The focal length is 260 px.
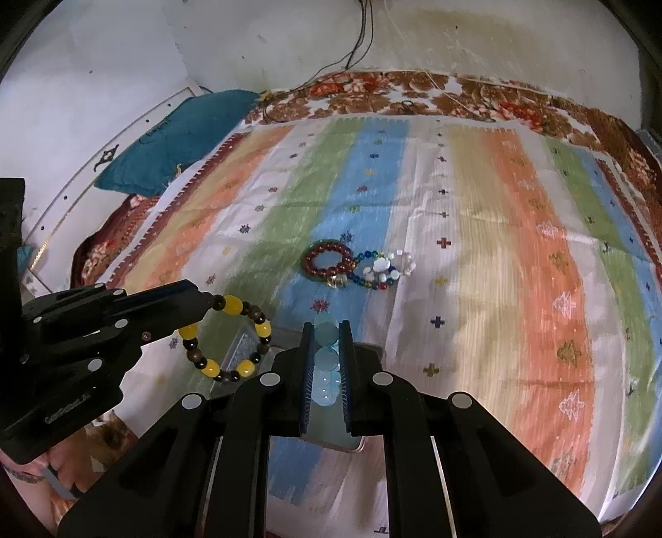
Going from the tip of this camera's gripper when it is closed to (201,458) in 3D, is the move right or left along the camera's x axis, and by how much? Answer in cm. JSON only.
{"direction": "left", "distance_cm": 3.5}

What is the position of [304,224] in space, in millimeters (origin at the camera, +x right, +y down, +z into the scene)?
(-42, -76, 414)

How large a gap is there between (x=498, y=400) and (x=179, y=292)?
0.290 meters

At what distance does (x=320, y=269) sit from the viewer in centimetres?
35.0

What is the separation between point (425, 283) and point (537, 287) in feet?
0.528

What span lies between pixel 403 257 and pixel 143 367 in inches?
16.51

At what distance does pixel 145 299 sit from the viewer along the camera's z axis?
0.342 feet

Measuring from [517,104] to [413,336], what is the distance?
32.21 inches

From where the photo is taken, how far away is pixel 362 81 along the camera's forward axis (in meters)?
0.752

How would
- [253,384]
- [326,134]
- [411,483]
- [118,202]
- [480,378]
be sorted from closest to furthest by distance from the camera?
[411,483] → [253,384] → [480,378] → [326,134] → [118,202]

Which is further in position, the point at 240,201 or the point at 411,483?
the point at 240,201

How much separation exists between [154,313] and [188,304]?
2.0 centimetres

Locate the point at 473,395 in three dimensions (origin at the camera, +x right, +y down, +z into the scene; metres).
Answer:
(0.145, 0.126, 0.205)

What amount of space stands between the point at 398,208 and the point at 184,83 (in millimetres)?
1280

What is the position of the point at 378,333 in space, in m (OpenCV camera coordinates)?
(0.054, 0.070, 0.277)

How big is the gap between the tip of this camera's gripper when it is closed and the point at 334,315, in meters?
0.174

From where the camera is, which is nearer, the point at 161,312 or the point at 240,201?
the point at 161,312

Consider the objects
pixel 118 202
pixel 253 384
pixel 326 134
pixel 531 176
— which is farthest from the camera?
pixel 118 202

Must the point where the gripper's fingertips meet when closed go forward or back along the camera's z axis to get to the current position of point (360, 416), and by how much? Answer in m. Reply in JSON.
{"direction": "back", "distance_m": 0.062}

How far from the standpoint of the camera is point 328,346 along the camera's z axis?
0.386 feet

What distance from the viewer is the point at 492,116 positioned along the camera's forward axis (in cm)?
52.7

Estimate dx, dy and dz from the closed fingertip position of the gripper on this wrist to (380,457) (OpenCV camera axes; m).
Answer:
(0.045, 0.137, 0.059)

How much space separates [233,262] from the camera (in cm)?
38.7

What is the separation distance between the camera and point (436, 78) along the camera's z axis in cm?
63.1

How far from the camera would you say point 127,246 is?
0.523 metres

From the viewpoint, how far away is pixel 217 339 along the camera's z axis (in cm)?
30.5

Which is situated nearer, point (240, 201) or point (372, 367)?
point (372, 367)
